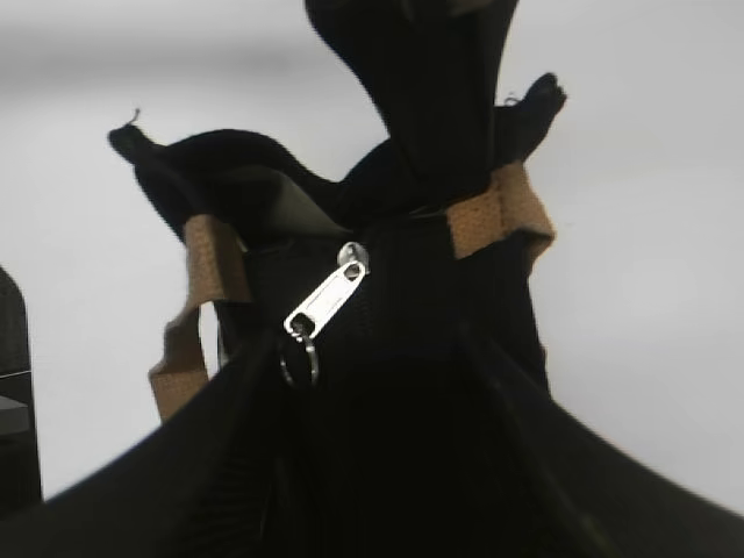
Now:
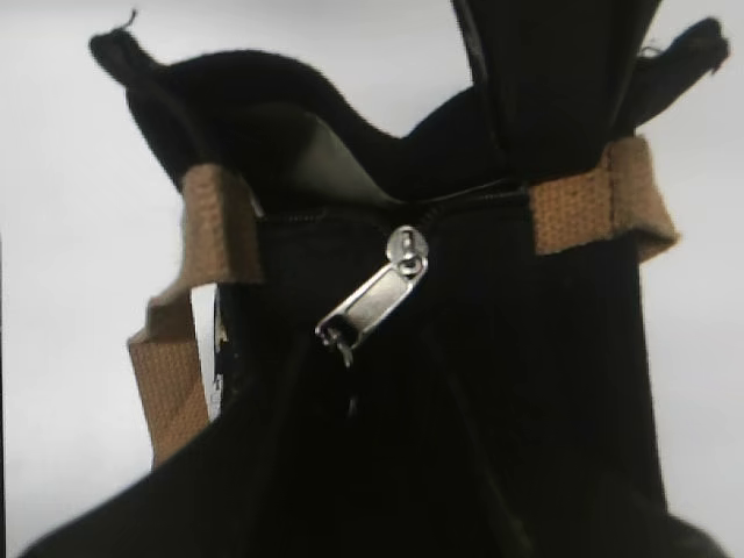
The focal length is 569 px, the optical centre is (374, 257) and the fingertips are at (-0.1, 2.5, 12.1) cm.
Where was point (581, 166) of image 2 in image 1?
[478, 189]
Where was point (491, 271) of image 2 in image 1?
[421, 270]
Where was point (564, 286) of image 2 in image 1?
[475, 276]
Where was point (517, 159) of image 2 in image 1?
[429, 188]
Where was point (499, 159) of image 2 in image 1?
[417, 189]
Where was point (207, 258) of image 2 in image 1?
[206, 282]
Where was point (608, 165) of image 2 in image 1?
[497, 186]
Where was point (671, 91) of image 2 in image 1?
[535, 130]
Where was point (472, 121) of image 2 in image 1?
[393, 163]
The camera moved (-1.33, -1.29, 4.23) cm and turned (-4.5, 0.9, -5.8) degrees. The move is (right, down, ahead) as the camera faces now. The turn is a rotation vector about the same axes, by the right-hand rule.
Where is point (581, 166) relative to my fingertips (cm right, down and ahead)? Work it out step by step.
Match in image 1: (478, 189)
Lens distortion: small
Corrected for the turn = (478, 189) rotated by (4.5, -0.9, 5.8) degrees = (479, 154)
Shift in x = 479 - 581 = -102 px
Pixels from centre = 479 - 374 = 105 px
Depth = (focal length × move right - pixels from centre × move ahead) / shift = (569 × (-1.33) - 105 × 4.23) / (-102) = (-756.77 - 444.15) / (-102) = -1200.92 / (-102) = 11.8 cm
Right of the camera = (x - centre x) × depth / focal length = (581 - 374) × 11.8 / 569 = 4.3 cm
Down from the camera = (y - centre y) × depth / focal length = (166 - 257) × 11.8 / 569 = -1.9 cm
From the fingertips = (right, down, depth) - fingertips = (4.3, -1.9, 11.8) - (-0.1, 2.5, 12.1) = (4.4, -4.4, -0.3) cm
If I closed now, would that point be between the fingertips? no
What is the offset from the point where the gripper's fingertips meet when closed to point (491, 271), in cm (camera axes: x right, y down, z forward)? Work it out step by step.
Match in image 1: (421, 270)
Lens distortion: small
Corrected for the turn = (421, 270) rotated by (4.5, -0.9, 5.8) degrees = (413, 230)
Shift in x = 413 - 491 = -78 px
Pixels from centre = 413 - 374 = 39 px
Depth = (focal length × move right - pixels from centre × move ahead) / shift = (569 × (-1.33) - 39 × 4.23) / (-78) = (-756.77 - 164.97) / (-78) = -921.74 / (-78) = 11.8 cm
Right of the camera = (x - centre x) × depth / focal length = (491 - 374) × 11.8 / 569 = 2.4 cm
Down from the camera = (y - centre y) × depth / focal length = (271 - 257) × 11.8 / 569 = 0.3 cm
From the fingertips = (right, down, depth) - fingertips = (2.4, 0.3, 11.8) - (-0.1, 2.5, 12.1) = (2.5, -2.2, -0.3) cm
If I closed now, would that point be between the fingertips? no
